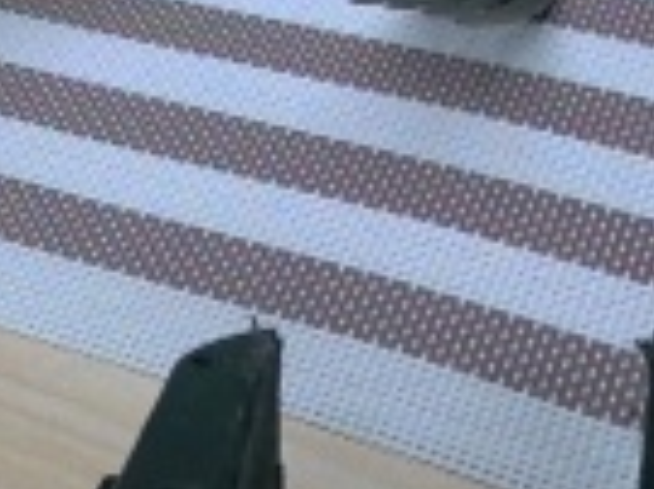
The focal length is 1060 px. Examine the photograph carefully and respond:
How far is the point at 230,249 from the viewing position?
0.17 meters

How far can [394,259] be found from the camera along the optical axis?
16.0 cm

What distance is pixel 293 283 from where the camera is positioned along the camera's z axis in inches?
6.33

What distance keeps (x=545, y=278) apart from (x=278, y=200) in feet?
0.14

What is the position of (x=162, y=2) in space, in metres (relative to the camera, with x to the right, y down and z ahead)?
(-0.030, -0.044, 0.200)

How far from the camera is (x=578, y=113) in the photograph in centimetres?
17.1

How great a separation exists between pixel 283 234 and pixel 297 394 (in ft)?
0.09

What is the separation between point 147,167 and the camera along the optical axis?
178 mm

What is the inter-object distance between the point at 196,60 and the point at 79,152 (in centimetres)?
2.7

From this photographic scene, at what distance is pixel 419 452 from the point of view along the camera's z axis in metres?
0.14

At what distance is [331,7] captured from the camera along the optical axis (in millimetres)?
193

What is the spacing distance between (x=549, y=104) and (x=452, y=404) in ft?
0.18

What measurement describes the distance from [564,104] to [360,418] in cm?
6.4

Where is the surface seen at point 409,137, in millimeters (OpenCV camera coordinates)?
(14, -17, 173)

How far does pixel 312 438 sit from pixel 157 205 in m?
0.05

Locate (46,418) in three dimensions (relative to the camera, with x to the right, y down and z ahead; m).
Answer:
(-0.041, 0.026, 0.154)

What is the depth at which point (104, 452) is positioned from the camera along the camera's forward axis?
0.489 ft

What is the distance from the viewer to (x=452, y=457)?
0.14 metres
